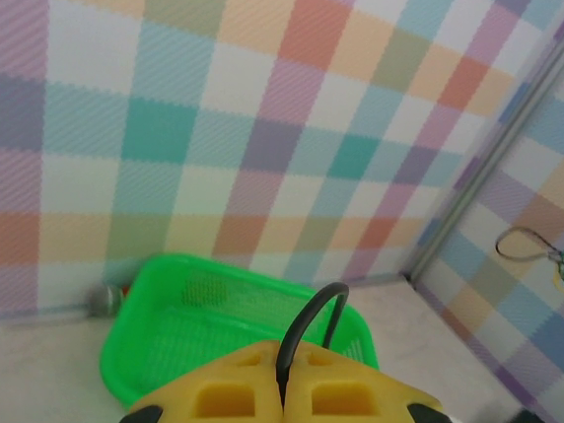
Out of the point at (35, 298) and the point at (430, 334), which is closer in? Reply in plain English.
the point at (35, 298)
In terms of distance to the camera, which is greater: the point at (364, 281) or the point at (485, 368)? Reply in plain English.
The point at (364, 281) is further away.
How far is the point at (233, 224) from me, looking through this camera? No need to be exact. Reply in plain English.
Estimated at 26 in.
